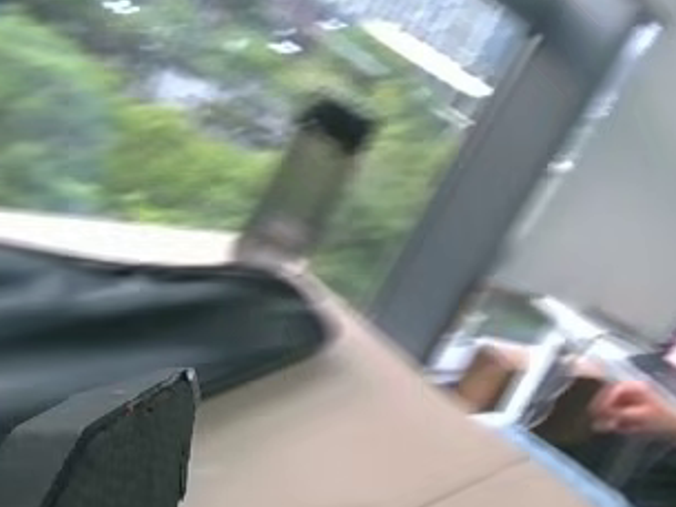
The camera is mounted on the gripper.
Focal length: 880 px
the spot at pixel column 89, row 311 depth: 45.4 cm.
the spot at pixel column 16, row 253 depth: 45.6 cm.
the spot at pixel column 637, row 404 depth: 122.0 cm.
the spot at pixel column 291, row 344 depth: 61.4 cm.
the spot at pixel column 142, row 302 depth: 49.8 cm.
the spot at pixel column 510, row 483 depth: 64.9 cm.
